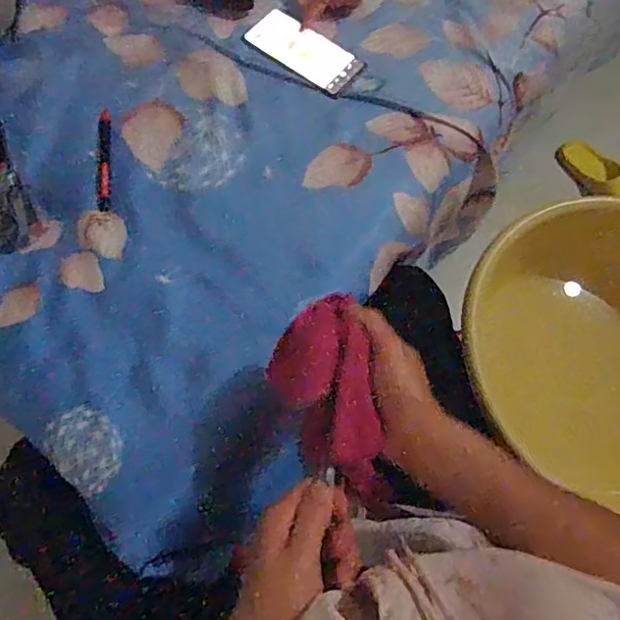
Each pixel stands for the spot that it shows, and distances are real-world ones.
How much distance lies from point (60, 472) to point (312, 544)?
0.272 meters

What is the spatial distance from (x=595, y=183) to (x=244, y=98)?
1.030 metres

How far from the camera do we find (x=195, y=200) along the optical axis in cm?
63.1

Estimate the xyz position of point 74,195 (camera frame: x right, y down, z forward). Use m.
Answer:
(-0.273, -0.133, 0.617)

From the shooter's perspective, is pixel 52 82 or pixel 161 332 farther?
pixel 52 82

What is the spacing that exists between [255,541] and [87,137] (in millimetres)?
498

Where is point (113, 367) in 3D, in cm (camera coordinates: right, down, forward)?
(-20.1, 5.6, 56.5)

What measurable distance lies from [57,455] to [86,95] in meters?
0.437

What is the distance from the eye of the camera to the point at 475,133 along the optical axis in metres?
0.713

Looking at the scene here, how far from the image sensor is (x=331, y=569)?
40.2 centimetres

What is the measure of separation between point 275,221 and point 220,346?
161 mm

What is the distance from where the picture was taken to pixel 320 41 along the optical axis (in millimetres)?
722

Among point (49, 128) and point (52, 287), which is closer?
point (52, 287)

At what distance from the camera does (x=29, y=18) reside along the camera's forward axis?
710 mm

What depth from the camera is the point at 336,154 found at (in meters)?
0.674

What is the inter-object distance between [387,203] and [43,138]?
1.385 feet

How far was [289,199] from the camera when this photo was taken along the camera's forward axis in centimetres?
65.1

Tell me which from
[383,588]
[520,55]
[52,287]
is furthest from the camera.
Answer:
[520,55]

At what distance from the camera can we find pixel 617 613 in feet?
0.991

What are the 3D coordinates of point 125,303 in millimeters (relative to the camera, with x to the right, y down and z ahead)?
(-199, -9, 589)

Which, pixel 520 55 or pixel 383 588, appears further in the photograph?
pixel 520 55

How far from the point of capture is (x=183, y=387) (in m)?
0.569

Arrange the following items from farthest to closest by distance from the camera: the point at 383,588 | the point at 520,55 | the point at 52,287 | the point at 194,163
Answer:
the point at 520,55 > the point at 194,163 > the point at 52,287 > the point at 383,588
